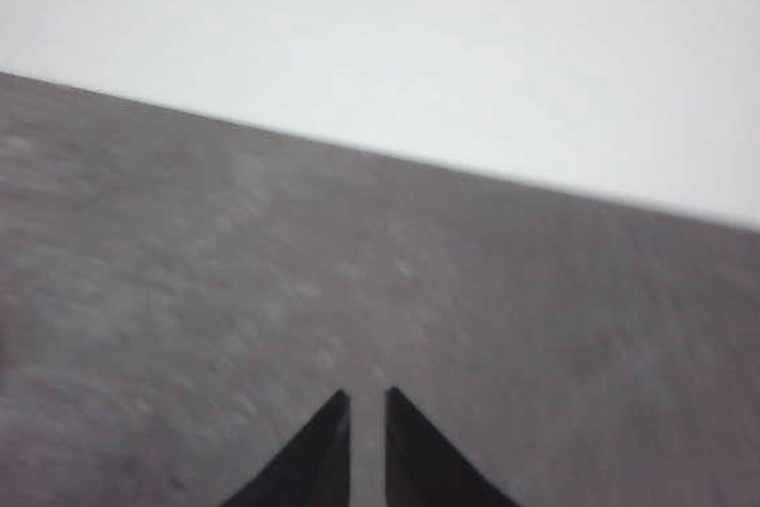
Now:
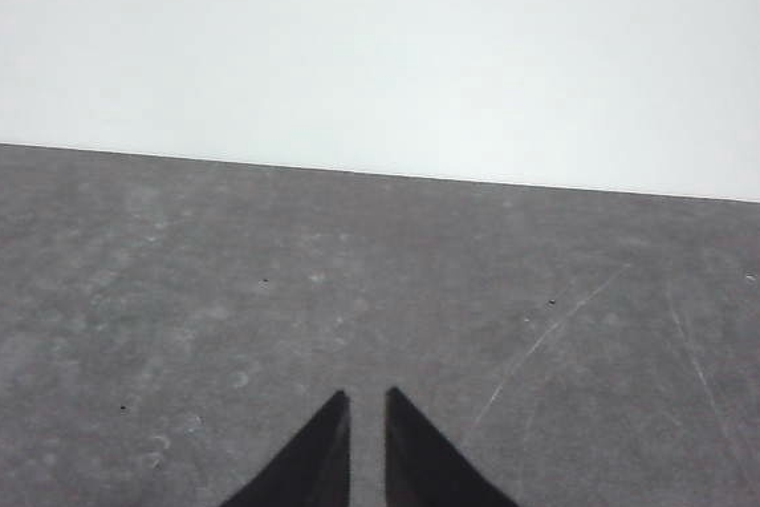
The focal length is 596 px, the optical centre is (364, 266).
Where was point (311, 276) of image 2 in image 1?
[399, 266]
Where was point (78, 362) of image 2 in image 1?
[177, 319]
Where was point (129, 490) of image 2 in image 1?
[212, 448]
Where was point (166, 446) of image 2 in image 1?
[251, 413]
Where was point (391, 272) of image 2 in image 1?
[481, 273]
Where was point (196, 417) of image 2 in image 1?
[282, 390]
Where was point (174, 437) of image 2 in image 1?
[259, 405]
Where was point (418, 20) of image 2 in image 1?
[543, 17]
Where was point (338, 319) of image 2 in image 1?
[424, 313]
